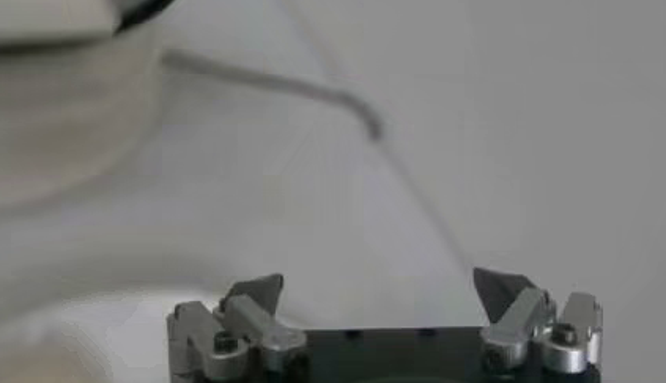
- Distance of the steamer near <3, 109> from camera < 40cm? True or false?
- true
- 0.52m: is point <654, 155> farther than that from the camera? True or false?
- false
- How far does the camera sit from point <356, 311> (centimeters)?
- 42.0cm
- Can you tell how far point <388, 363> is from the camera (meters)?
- 0.154m
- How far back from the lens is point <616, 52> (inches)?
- 13.1in
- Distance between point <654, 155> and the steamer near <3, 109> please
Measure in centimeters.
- 39.1cm
